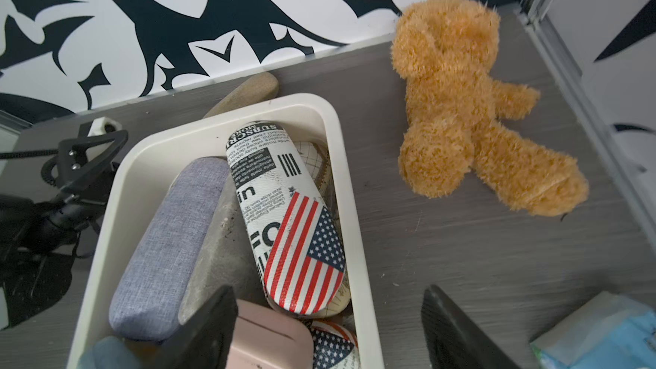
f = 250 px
Straight-line distance, gripper fingertips to the fuzzy golden-brown teddy bear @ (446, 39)?
A. 6.0 centimeters B. 10.7 centimeters C. 34.8 centimeters D. 19.3 centimeters
C
Do I correct left or right to get aligned with the pink case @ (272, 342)?
A. left B. right
A
How far in the gripper's pointing direction does the pink case lie beyond the fingertips?
A. 2.2 centimeters B. 3.9 centimeters
A
